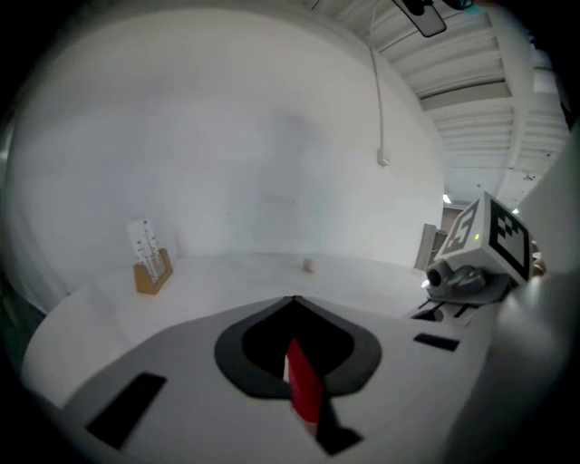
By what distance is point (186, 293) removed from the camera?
22.6cm

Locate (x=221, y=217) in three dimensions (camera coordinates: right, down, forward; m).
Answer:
(-0.231, -0.048, 0.429)

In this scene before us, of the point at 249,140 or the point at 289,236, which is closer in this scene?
the point at 249,140

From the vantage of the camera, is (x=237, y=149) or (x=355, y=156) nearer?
(x=237, y=149)

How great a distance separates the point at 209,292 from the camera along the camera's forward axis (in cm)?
25.0

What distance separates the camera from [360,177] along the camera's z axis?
23.99 inches

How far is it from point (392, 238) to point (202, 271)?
106.7cm

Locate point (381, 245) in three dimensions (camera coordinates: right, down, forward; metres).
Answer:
(0.584, 0.083, 0.779)

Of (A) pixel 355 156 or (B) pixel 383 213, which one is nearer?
(A) pixel 355 156

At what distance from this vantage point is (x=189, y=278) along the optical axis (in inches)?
10.75

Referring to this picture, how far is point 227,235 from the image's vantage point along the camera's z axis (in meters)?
0.446

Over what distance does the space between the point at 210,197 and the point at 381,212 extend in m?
0.862

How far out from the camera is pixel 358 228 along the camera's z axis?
0.665m

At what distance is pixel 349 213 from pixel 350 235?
11.0 cm

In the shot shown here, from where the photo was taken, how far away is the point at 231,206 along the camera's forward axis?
433 millimetres

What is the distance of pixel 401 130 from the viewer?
69.2cm

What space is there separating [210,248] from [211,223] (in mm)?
89
